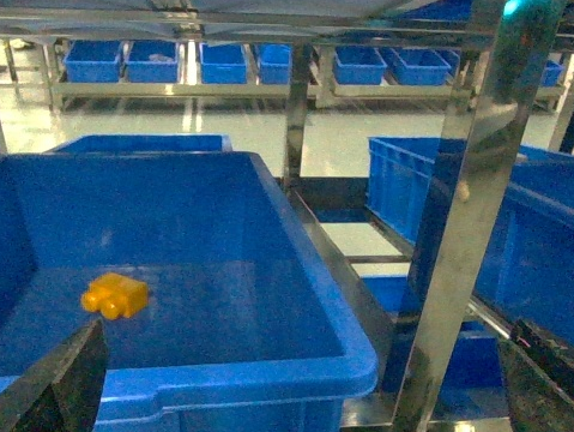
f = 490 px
Question: From the point at (459, 304), how far is the yellow block at (114, 294)?
Answer: 39.2 cm

Question: From the point at (96, 388), how far is the point at (104, 264)?
Answer: 64.1 cm

Question: From the point at (170, 402), how far is the point at (332, 313)?
Answer: 11.2 cm

Question: From the point at (140, 312), how far is the point at (86, 360)?
Answer: 52.6 cm

Question: Give me the range from the camera to the point at (170, 402).
Answer: 21.9 cm

Question: I'd like to know which is nearer the camera: the point at (459, 304) or the yellow block at (114, 294).
Answer: The point at (459, 304)

